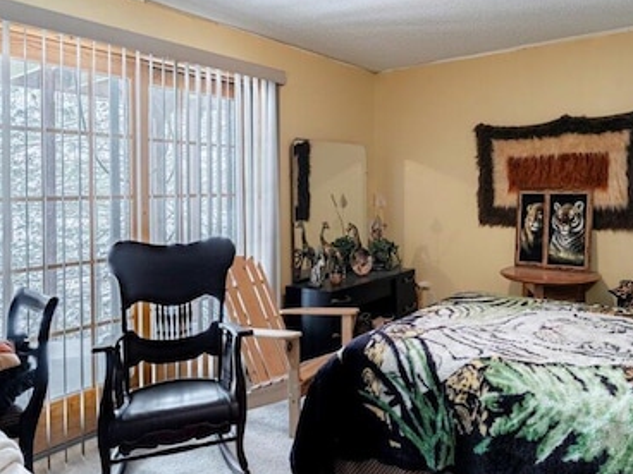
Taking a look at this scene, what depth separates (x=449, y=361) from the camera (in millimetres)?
2067

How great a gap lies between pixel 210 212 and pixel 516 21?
239 cm

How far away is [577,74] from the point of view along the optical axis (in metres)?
3.65

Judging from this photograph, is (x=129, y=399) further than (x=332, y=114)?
No

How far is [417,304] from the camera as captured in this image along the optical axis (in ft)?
14.7

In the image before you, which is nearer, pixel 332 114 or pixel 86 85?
pixel 86 85

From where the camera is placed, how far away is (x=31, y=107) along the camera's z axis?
2520 mm

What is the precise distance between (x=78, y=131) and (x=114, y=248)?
62cm

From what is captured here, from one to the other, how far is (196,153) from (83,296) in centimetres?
102

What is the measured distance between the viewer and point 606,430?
1.64 metres

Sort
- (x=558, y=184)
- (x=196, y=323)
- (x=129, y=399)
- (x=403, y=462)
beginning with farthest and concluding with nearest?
(x=558, y=184) > (x=196, y=323) > (x=129, y=399) > (x=403, y=462)

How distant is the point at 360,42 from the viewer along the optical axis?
3.86m

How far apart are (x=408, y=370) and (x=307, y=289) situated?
171 centimetres

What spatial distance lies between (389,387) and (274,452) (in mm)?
948

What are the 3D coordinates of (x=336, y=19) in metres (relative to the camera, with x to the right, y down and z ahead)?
(0.14, -1.45, 3.36)

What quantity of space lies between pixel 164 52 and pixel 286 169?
1.32 m

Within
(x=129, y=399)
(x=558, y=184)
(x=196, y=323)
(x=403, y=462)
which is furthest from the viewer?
(x=558, y=184)

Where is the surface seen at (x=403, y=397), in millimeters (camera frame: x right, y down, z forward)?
(353, 641, 2087)

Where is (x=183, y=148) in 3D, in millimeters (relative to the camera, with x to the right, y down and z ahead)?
(-781, -531, 3104)

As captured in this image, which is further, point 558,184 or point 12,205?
point 558,184

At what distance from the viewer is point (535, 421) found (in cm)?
177

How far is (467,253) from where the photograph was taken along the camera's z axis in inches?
171

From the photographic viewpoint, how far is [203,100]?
322cm
